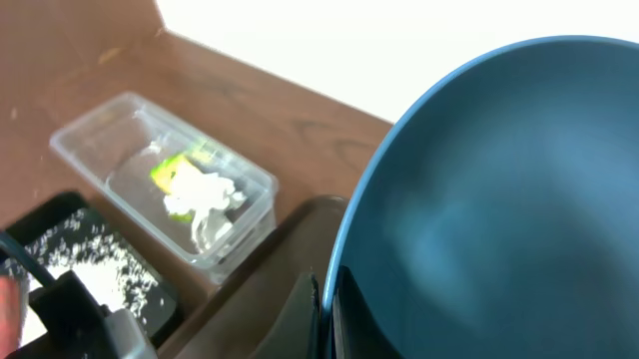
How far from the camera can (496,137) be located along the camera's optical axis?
13.3cm

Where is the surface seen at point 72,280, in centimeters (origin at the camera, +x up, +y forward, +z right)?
(-5.1, 16.0, -12.2)

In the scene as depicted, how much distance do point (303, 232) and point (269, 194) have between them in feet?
0.316

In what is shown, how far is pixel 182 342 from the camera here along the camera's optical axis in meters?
0.358

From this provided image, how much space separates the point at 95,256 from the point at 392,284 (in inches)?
17.83

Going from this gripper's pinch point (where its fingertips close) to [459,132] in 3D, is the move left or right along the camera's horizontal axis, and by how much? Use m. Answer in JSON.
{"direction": "right", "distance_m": 0.057}

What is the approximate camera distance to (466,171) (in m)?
0.134

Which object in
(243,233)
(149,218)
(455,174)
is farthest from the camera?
(149,218)

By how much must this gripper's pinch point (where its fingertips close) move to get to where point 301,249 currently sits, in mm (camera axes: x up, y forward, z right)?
(-61, 335, -20)

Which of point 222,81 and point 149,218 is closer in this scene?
point 149,218

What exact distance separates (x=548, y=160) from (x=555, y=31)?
31.5 cm

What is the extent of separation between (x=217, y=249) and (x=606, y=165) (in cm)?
32.0

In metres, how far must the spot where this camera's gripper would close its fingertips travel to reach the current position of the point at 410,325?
0.051

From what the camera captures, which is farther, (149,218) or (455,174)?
(149,218)

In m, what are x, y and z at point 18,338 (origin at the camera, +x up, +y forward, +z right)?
(-0.181, 0.363, -0.336)

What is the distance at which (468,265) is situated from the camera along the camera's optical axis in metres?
0.135

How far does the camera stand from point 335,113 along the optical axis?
1.995 feet

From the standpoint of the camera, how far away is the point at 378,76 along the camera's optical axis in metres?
0.539

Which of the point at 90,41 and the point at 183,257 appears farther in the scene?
the point at 90,41

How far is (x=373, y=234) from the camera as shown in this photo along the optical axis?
0.385 ft

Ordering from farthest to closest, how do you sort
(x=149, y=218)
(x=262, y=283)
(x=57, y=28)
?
(x=57, y=28)
(x=149, y=218)
(x=262, y=283)

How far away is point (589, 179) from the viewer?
137 millimetres

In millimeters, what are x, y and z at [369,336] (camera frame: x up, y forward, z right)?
(-30, 61, 10)

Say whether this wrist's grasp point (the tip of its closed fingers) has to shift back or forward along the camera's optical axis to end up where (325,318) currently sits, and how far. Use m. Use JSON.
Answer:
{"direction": "back", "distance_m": 0.023}

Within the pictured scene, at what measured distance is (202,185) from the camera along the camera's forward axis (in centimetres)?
43.1

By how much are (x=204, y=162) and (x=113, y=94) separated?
0.358 m

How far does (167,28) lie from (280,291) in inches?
30.38
